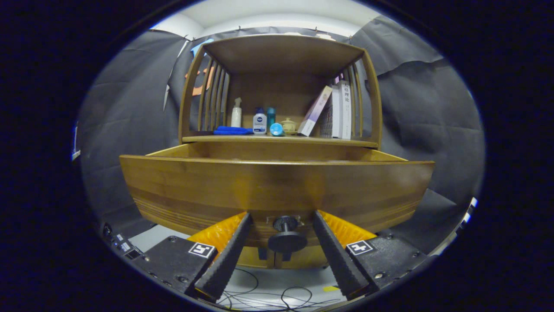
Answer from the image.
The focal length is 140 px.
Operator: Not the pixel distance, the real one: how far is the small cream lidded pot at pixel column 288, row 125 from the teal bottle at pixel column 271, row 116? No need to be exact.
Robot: 104 millimetres
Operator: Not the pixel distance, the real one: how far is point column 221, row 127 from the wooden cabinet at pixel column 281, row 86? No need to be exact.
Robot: 364 millimetres
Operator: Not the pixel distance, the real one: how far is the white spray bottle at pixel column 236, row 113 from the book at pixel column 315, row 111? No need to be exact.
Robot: 343 millimetres
